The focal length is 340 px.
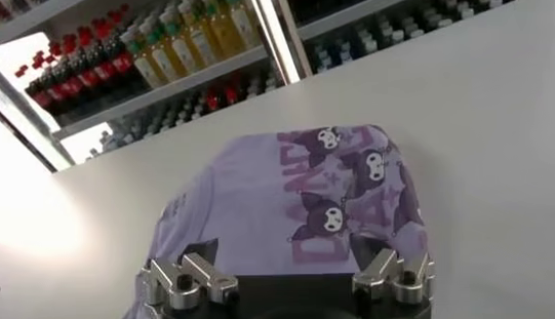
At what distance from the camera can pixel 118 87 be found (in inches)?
46.55

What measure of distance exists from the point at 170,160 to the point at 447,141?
39.4 centimetres

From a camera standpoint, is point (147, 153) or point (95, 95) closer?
point (147, 153)

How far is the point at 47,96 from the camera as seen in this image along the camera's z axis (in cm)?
121.5

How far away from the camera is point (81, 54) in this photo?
3.722 feet

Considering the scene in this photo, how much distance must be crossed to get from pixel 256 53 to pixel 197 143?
23.73 inches

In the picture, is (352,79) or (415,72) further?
(352,79)

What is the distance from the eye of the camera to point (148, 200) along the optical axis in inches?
18.56

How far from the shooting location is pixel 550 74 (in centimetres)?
34.7

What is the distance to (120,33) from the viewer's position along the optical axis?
1.128 metres

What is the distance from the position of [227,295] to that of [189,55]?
106.4 cm

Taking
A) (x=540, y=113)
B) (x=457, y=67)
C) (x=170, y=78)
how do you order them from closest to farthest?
(x=540, y=113)
(x=457, y=67)
(x=170, y=78)

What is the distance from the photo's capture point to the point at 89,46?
3.672ft

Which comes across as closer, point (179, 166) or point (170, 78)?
point (179, 166)

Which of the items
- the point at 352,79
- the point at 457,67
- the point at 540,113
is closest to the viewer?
the point at 540,113

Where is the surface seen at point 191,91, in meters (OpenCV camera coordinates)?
(-0.356, -0.278, 1.411)

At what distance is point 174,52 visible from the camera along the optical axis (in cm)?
112.3

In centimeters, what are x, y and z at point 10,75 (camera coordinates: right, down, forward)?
(-149.1, -46.9, 189.7)

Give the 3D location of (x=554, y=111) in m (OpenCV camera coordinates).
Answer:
(0.251, -0.043, 0.307)

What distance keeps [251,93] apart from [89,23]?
0.770m

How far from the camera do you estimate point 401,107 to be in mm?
403

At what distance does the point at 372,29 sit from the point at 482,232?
107.2 centimetres

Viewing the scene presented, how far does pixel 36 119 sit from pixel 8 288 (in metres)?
1.964
